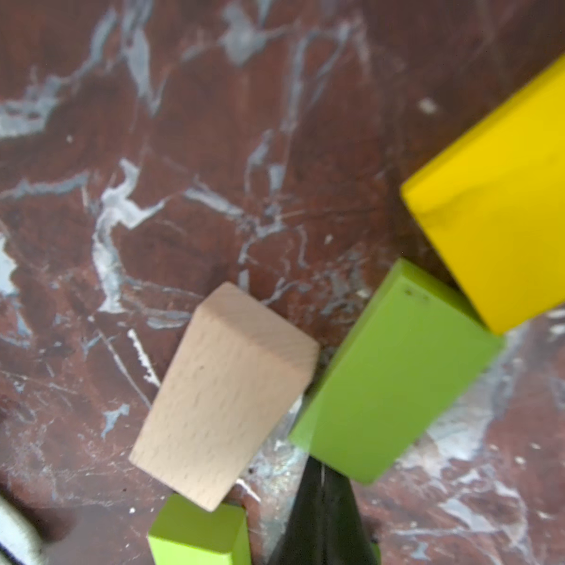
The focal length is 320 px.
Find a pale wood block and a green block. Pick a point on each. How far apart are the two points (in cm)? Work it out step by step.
Pale wood block: at (239, 371), depth ≈ 7.2 cm
Green block: at (418, 348), depth ≈ 6.4 cm
Gap in the image plane ≈ 3.9 cm
Depth gap = 7.2 − 6.4 = 0.8 cm
Total distance = √(gap in the image plane² + depth gap²) = √(3.9² + 0.8²) = 4.0 cm
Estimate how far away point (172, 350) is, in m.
0.093
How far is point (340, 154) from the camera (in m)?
0.065
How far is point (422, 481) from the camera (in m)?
0.094
